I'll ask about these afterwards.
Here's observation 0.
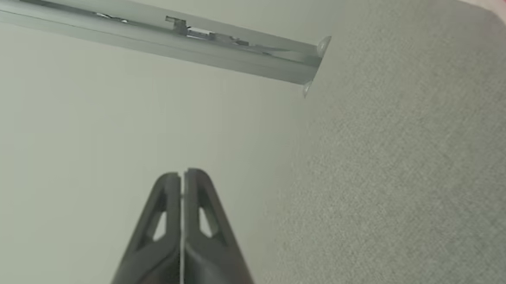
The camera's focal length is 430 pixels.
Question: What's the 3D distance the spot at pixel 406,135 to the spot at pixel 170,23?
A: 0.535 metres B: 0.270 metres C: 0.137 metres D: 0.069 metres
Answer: A

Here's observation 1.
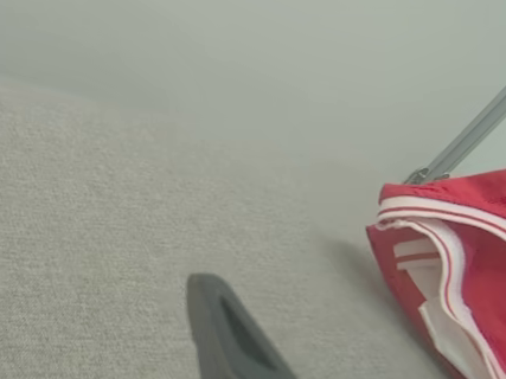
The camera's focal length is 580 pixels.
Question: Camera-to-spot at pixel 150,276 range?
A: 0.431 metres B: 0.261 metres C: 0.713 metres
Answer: B

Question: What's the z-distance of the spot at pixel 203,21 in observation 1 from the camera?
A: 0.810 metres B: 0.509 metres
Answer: A

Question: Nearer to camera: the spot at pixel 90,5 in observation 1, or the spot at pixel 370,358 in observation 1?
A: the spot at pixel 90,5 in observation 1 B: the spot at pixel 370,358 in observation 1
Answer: B

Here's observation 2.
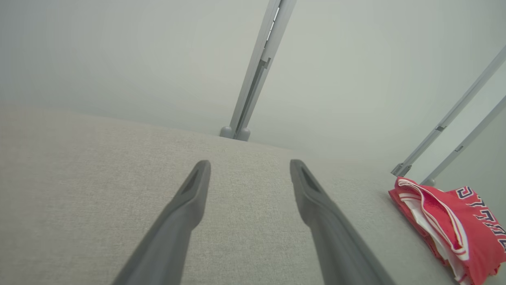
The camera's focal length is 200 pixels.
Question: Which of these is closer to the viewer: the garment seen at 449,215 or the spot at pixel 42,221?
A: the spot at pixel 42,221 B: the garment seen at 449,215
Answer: A

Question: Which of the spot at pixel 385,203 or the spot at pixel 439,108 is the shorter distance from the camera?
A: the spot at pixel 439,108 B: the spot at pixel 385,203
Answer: B

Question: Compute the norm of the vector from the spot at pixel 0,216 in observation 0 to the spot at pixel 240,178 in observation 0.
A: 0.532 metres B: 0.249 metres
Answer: A

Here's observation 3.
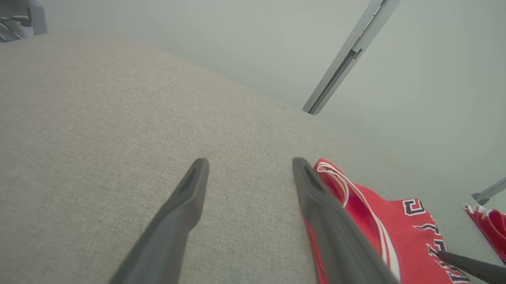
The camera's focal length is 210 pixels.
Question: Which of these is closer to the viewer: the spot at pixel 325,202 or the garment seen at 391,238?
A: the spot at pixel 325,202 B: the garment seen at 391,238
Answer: A

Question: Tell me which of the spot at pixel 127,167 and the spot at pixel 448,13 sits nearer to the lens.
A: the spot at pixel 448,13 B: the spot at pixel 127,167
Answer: B

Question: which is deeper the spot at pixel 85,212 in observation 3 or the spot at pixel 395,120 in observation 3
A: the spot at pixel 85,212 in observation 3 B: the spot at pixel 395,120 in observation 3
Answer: B

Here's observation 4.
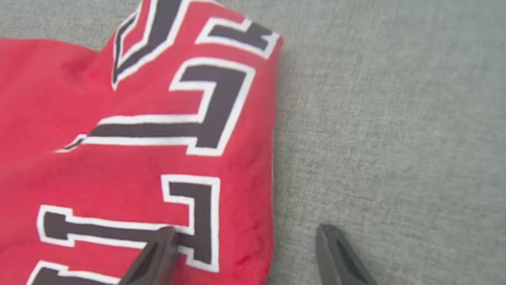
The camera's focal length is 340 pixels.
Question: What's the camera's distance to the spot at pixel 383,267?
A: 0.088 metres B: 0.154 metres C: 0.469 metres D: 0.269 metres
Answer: A

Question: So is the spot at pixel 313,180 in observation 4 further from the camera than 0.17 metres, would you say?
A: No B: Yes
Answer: A

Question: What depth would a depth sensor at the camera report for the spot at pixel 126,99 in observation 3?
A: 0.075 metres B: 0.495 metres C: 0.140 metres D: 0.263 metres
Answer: D

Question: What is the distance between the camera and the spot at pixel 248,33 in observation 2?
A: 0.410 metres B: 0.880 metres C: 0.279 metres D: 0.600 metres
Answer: D

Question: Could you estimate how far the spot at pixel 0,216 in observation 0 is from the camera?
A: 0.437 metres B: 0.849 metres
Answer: B

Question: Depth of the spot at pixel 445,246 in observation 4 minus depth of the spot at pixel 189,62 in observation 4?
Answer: -0.020 metres

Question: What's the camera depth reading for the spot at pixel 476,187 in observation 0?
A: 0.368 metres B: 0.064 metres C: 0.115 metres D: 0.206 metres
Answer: D

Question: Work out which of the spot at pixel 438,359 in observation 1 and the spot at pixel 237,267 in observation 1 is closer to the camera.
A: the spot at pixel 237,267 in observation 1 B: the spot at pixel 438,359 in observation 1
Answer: A

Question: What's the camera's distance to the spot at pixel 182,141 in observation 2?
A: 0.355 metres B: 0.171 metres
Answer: A

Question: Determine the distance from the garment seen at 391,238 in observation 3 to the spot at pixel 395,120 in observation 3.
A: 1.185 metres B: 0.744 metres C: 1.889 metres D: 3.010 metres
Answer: B

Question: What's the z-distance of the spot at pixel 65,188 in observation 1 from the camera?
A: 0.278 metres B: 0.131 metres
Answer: A

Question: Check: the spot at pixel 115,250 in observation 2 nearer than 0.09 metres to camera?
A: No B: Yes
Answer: A

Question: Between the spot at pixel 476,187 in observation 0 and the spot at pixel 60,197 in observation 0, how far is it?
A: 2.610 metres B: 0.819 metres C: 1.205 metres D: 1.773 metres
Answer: B

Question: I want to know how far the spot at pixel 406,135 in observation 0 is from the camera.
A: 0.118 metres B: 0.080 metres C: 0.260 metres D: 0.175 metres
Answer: C

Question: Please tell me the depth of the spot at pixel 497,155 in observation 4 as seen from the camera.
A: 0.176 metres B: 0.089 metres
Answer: B

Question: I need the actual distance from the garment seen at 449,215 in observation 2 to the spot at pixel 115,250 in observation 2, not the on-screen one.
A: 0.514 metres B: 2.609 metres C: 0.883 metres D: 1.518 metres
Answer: A

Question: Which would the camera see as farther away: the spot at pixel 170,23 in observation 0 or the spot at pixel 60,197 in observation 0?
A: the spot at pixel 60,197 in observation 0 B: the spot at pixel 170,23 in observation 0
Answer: A

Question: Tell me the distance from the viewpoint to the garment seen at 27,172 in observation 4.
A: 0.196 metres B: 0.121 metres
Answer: B

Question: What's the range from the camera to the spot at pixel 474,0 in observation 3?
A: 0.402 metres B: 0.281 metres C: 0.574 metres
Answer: C

